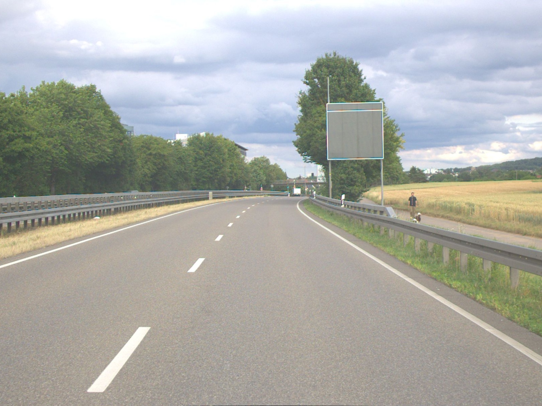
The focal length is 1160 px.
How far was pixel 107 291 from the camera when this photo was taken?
637 inches

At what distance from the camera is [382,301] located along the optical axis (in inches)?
587

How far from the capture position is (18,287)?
660 inches

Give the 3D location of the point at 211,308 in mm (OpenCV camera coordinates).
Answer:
(-715, 1263, 14042)

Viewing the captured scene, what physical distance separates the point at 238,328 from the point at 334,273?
771 cm

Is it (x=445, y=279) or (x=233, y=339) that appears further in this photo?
(x=445, y=279)

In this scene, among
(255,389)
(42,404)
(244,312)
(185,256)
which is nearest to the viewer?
(42,404)

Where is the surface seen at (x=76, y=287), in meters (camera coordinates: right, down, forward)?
(-2.84, 1.22, 16.89)

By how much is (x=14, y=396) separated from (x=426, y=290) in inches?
369

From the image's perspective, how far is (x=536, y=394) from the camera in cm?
837

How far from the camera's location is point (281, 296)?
15610mm

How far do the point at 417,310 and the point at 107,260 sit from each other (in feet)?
32.4

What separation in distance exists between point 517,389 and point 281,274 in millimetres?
11026

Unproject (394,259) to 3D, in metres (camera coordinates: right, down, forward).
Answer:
(2.46, 1.12, 23.11)

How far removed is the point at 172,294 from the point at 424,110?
2344 inches

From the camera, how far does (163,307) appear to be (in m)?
14.2

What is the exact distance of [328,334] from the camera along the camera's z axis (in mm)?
11734

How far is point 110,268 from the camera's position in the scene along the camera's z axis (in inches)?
814

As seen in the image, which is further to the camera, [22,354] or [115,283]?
[115,283]

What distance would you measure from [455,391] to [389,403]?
732 millimetres

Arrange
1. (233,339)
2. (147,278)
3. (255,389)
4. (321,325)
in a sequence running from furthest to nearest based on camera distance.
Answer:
(147,278)
(321,325)
(233,339)
(255,389)

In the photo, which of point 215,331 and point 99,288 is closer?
point 215,331

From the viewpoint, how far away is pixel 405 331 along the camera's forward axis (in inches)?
472
